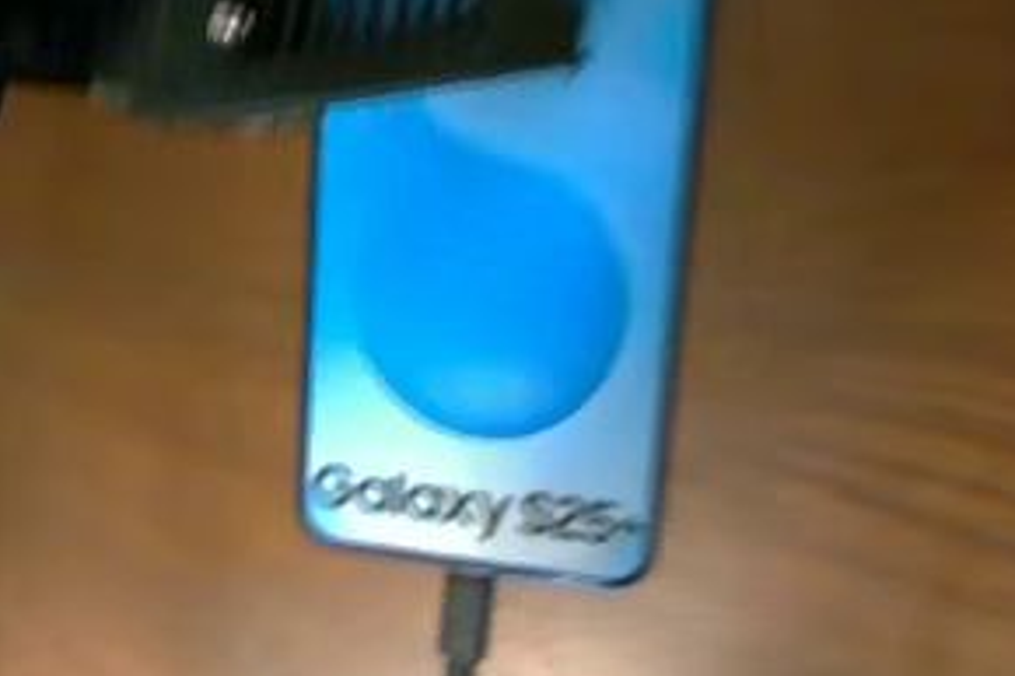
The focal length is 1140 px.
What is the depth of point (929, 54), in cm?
26.3
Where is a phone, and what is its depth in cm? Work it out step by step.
Location: (502, 190)
Endpoints: (319, 147), (693, 167)
Span in pixels = √((693 - 319)² + (167 - 147)²) = 375 px
Physical span ≈ 7.4 cm
Depth = focal length × physical span / span in pixels = 1140 × 7.4 / 375 = 22.5 cm
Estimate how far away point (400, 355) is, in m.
0.23
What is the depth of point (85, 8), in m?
0.20
